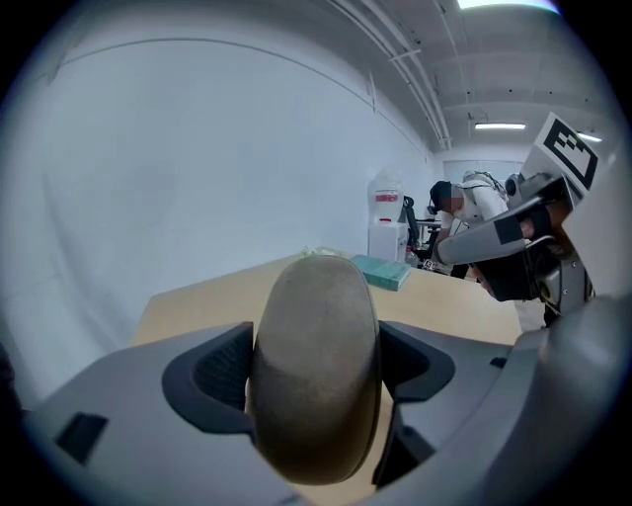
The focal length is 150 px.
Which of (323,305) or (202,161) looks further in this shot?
(202,161)

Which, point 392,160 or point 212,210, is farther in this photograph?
point 392,160

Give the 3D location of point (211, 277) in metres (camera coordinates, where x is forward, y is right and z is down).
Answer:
(0.698, -0.552, 0.140)

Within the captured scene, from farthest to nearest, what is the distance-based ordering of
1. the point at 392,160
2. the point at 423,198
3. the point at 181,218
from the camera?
the point at 423,198 > the point at 392,160 > the point at 181,218

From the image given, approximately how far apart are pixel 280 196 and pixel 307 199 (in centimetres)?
20.3

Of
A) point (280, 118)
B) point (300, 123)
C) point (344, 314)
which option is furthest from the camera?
point (300, 123)

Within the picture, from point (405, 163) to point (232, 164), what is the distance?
255.4 cm

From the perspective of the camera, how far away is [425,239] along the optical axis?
93.96 inches

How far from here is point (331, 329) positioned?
0.235ft

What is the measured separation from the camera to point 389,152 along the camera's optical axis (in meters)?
1.656

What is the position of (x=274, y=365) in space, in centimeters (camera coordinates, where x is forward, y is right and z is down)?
(6.8, -2.2, 6.2)

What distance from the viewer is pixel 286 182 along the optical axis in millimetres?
876

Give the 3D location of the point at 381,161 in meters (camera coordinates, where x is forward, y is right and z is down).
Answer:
(1.550, 0.790, -1.072)

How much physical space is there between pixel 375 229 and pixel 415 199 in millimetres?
1862

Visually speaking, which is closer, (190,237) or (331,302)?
(331,302)

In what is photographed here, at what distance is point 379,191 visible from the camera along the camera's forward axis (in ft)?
4.510

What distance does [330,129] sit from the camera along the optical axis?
1007 millimetres

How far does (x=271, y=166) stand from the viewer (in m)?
0.791

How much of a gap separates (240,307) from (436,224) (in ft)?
9.405

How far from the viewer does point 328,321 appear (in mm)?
74

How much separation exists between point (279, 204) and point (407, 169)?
7.972 ft

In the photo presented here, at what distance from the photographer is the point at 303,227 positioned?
1.017 m

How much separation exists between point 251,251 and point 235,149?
1.863 feet
